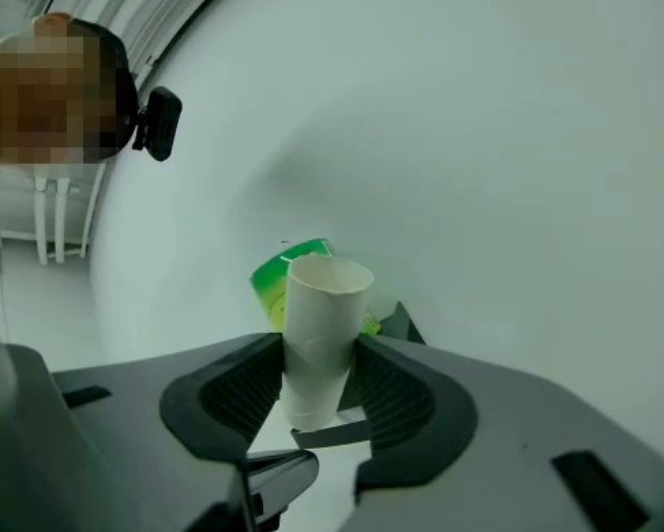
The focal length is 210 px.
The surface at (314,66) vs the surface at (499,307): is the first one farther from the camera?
yes
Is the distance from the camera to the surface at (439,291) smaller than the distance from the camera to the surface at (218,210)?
yes
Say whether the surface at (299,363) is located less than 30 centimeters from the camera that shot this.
yes
